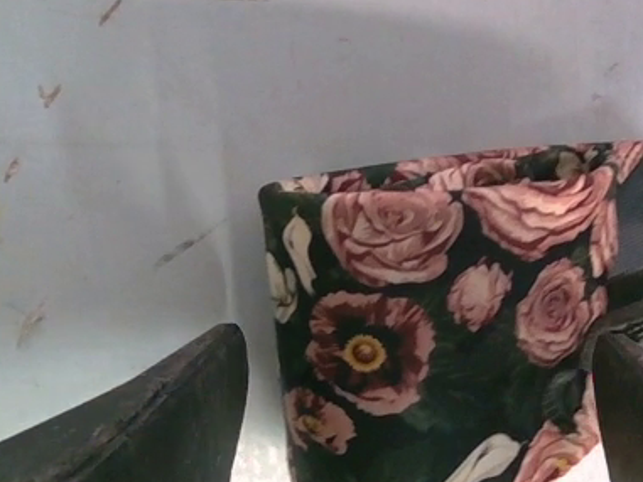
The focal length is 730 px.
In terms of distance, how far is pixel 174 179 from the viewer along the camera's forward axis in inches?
6.01

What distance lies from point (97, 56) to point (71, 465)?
0.277 feet

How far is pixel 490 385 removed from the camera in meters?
0.130

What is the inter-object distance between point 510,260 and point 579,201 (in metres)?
0.019

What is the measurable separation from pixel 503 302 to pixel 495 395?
18 millimetres

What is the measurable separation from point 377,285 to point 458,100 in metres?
0.072

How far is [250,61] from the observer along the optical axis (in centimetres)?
15.5

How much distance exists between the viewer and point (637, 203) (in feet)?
0.642

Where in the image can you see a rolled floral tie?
[432, 327]

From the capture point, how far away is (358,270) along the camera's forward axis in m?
0.122

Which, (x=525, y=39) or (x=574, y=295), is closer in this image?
(x=574, y=295)

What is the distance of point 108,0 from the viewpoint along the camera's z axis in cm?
14.3

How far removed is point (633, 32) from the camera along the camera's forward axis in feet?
0.634

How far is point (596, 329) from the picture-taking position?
0.468 feet

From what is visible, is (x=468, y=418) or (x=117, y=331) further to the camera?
(x=117, y=331)

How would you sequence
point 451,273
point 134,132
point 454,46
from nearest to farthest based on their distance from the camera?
point 451,273 → point 134,132 → point 454,46

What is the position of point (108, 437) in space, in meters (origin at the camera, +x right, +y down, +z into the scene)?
(-0.026, 0.025, 0.094)

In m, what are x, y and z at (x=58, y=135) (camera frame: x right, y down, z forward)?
(-0.048, -0.019, 0.143)
